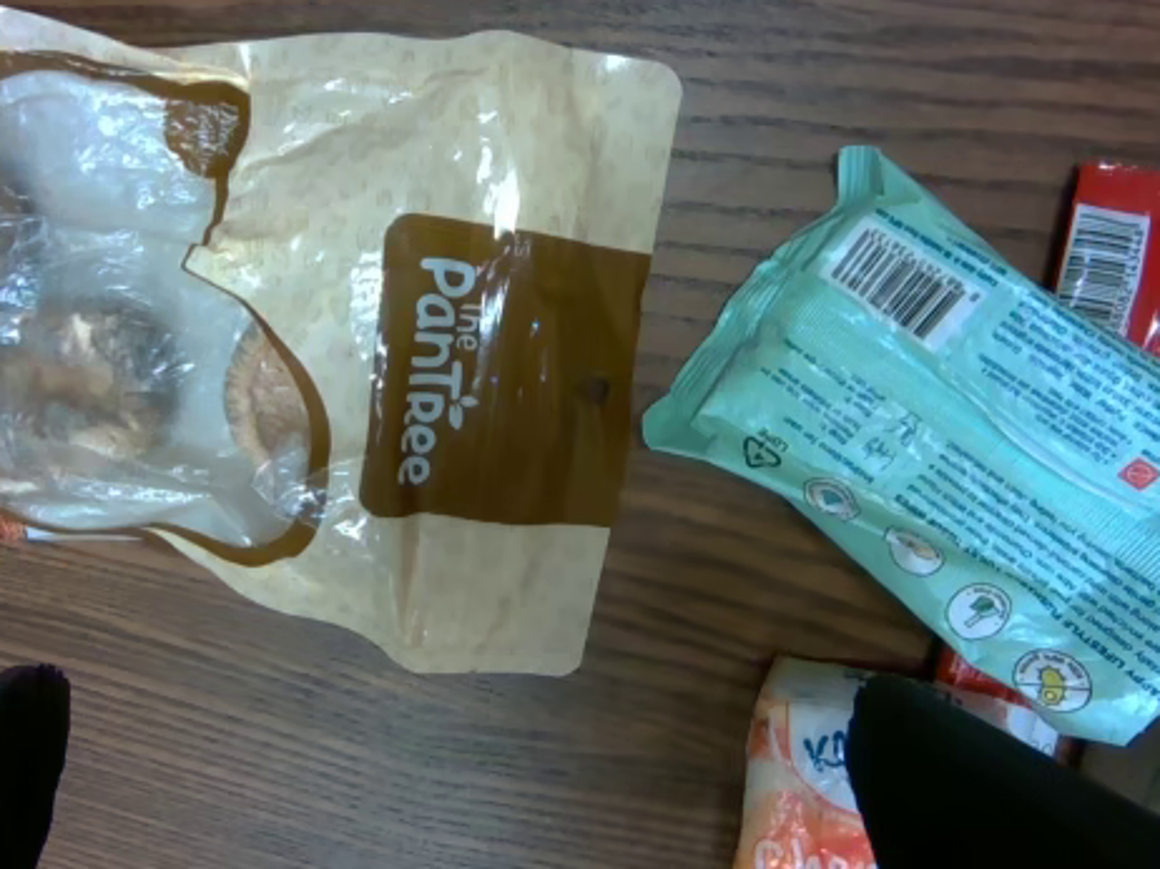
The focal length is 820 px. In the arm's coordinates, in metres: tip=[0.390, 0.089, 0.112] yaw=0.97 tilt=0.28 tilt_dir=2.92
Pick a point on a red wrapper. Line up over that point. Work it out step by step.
Red wrapper: pixel (1153, 217)
Spot straight below the gripper: (508, 487)
Error right in the image: about 0.141 m
Error up in the image: about 0.064 m
Image right, in the arm's axes = (cos(yaw), sin(yaw)) = (cos(0.97), sin(0.97)) = (0.565, 0.825)
Image up, in the arm's axes = (-sin(yaw), cos(yaw)) = (-0.825, 0.565)
Move = error right * image right + error up * image up = 0.141 * (0.565, 0.825) + 0.064 * (-0.825, 0.565) = (0.027, 0.152) m
Goal = tip + move = (0.390, 0.089) + (0.027, 0.152) = (0.417, 0.241) m
Distance to move = sqrt(0.027^2 + 0.152^2) = 0.154 m
Lined up to begin with (within 0.02 m)? 0.154 >= 0.02, so no
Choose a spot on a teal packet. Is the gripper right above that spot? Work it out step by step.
Teal packet: pixel (1018, 465)
Spot straight below the gripper: (508, 487)
Error right in the image: about 0.106 m
Error up in the image: about 0.012 m
Image right, in the arm's axes = (cos(yaw), sin(yaw)) = (cos(0.97), sin(0.97)) = (0.565, 0.825)
Image up, in the arm's axes = (-sin(yaw), cos(yaw)) = (-0.825, 0.565)
Move = error right * image right + error up * image up = 0.106 * (0.565, 0.825) + 0.012 * (-0.825, 0.565) = (0.050, 0.094) m
Goal = tip + move = (0.390, 0.089) + (0.050, 0.094) = (0.440, 0.183) m
Distance to move = sqrt(0.050^2 + 0.094^2) = 0.106 m
Lined up (within 0.02 m)? 0.106 >= 0.02, so no
